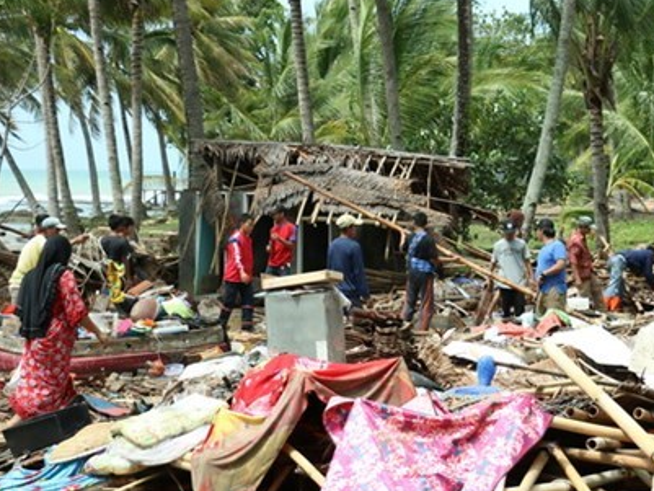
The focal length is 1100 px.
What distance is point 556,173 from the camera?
25.8m

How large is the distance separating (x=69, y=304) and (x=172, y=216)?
132ft

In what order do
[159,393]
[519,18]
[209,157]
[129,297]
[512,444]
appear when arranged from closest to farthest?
1. [512,444]
2. [159,393]
3. [129,297]
4. [209,157]
5. [519,18]

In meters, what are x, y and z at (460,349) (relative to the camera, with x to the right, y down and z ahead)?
(1.32, 1.03, 10.82)

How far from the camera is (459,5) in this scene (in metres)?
19.7

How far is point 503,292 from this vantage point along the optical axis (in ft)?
44.6

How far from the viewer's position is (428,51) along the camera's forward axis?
81.3ft

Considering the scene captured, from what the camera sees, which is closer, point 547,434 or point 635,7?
point 547,434

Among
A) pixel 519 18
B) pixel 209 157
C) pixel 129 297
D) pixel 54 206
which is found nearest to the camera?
pixel 129 297

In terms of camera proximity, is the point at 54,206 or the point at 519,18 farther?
the point at 519,18

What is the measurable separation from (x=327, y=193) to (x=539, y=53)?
21928mm

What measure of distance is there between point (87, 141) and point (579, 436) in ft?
134

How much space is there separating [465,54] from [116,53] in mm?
18362

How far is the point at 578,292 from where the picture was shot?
48.7 ft

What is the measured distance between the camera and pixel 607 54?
22217 mm

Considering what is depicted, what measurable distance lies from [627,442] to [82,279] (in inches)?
393

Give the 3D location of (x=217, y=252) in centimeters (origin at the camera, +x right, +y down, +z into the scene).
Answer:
(-168, 10, 1721)

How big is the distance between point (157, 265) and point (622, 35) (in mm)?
10204

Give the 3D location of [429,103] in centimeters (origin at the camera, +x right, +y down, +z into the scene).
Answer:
(242, -334, 2588)

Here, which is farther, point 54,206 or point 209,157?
point 54,206

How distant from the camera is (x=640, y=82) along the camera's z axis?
91.1 feet

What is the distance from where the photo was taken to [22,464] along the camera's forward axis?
288 inches

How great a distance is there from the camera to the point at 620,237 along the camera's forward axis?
29824mm
